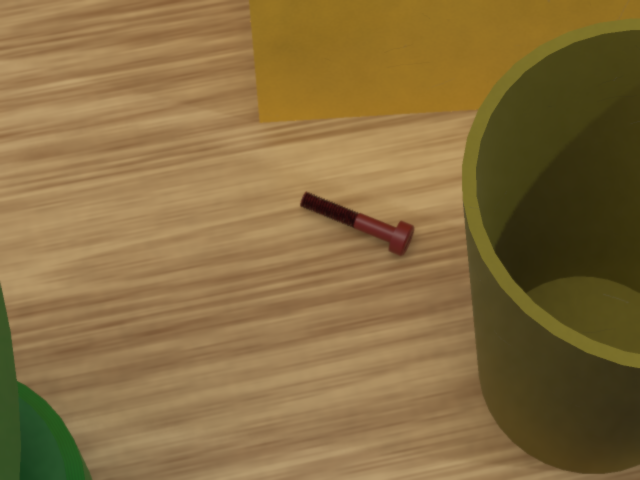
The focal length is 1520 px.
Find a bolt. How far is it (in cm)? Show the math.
Position in the image: (362, 222)
Edge pixels: (302, 199), (409, 241)
Span in pixels = sqrt((409 - 302)^2 + (241 - 199)^2) = 115 px
Real span: about 3.3 cm
Depth = focal length * real span / span in pixels = 1520 * 3.3 / 115 = 43.6 cm
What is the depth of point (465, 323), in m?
0.422
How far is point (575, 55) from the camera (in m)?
0.339
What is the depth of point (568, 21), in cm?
41.3
